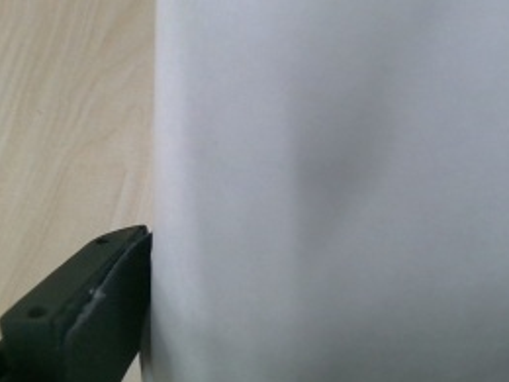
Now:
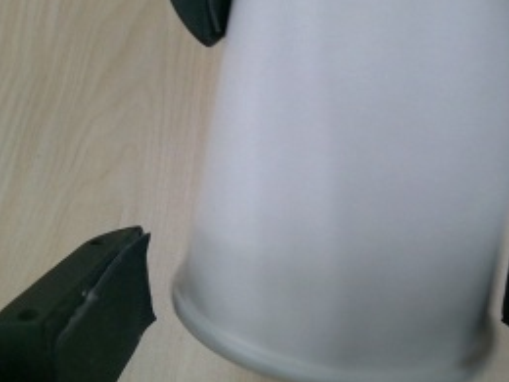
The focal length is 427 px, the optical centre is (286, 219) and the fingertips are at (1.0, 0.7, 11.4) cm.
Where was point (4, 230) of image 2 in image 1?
[1, 188]
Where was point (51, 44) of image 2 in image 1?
out of view
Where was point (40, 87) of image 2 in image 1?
[43, 37]
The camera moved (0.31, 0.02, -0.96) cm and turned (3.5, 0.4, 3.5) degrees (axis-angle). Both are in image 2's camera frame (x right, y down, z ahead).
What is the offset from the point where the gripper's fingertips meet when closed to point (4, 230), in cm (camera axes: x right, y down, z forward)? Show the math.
Same point in image 1: (1, 188)
Lens distortion: small
Corrected for the turn = (1, 188) rotated by (-3.5, -0.4, -3.5) degrees = (-4, 232)
Parallax in x = -4 - 4 = -8 px, too small to triangulate
Depth ~ 20.9 cm
Right of the camera = (x - centre x) * depth / focal length = (4 - 286) * 20.9 / 427 = -13.8 cm
Down from the camera = (y - centre y) * depth / focal length = (230 - 219) * 20.9 / 427 = 0.5 cm
Offset = (right, down, depth) - fingertips = (-13.8, 0.5, 20.9) - (1.0, 0.7, 11.4) = (-14.8, -0.2, 9.5) cm
Would closing now pinch that exact spot? no
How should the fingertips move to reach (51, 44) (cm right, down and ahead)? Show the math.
Same point in image 1: out of view, so can't triangulate
Depth ~ 23.6 cm
Right of the camera ~ -13.1 cm
Down from the camera ~ -9.8 cm
Offset = (right, down, depth) - fingertips = (-13.1, -9.8, 23.6) - (1.0, 0.7, 11.4) = (-14.1, -10.5, 12.2) cm
Would closing now pinch that exact spot? no
